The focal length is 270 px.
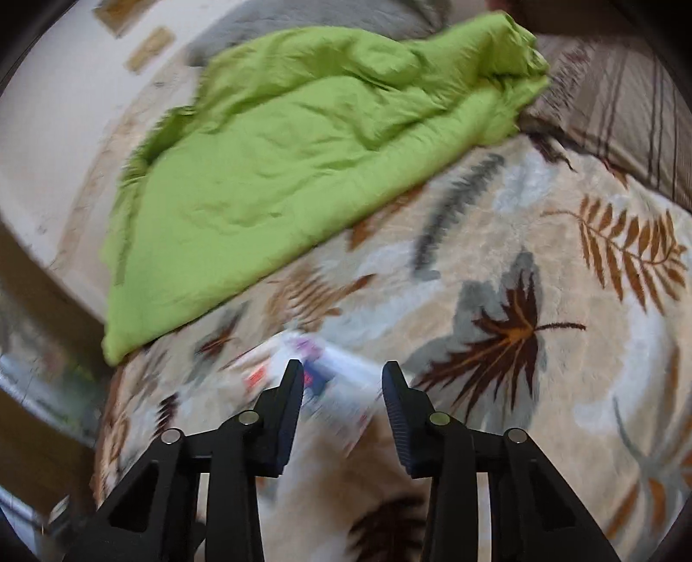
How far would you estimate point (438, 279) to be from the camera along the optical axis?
0.754 feet

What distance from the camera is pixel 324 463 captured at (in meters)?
0.180

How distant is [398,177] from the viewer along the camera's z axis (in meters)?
0.322

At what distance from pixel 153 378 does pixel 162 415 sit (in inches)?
6.14

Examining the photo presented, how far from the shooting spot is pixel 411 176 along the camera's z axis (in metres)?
0.321

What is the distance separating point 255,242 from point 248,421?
365 millimetres

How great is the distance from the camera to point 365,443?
0.175 meters

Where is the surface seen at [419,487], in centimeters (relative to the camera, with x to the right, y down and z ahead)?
(5.0, 12.2, 13.4)

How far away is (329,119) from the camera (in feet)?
1.264

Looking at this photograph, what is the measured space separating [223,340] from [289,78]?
0.506 metres

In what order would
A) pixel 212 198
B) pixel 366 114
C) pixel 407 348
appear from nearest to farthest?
pixel 407 348, pixel 366 114, pixel 212 198

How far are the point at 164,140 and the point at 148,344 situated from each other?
0.550 metres

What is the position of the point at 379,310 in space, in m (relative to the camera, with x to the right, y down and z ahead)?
(0.036, 0.011, 0.247)

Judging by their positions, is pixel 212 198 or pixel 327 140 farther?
pixel 212 198

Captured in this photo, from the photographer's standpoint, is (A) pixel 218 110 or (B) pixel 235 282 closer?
(B) pixel 235 282

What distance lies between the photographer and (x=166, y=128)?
1.591 ft

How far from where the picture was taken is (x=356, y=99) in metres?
0.358

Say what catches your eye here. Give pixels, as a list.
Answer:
- brown striped pillow (627,108)
